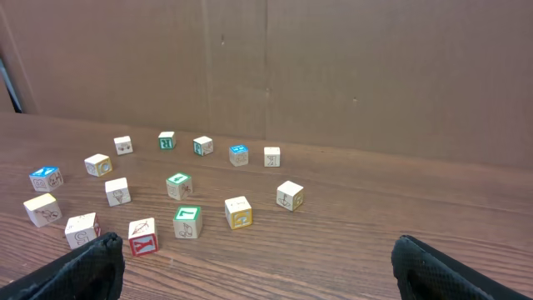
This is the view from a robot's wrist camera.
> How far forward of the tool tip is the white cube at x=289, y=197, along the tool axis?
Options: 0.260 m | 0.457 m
0.260 m
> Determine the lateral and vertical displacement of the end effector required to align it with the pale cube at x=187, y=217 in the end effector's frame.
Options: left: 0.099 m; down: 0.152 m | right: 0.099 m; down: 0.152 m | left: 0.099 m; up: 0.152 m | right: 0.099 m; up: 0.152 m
left: 0.099 m; down: 0.152 m
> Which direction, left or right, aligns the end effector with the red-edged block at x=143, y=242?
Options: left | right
left
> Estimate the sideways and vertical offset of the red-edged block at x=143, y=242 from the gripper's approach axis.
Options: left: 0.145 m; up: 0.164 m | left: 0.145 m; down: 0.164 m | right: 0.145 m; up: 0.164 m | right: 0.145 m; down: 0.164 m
left: 0.145 m; down: 0.164 m
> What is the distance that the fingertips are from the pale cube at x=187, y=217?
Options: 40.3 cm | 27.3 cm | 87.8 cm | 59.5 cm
27.3 cm
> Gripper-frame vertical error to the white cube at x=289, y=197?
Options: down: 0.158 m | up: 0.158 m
down: 0.158 m
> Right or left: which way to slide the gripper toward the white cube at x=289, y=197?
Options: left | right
right
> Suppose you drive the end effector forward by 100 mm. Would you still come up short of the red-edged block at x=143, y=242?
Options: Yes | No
Yes
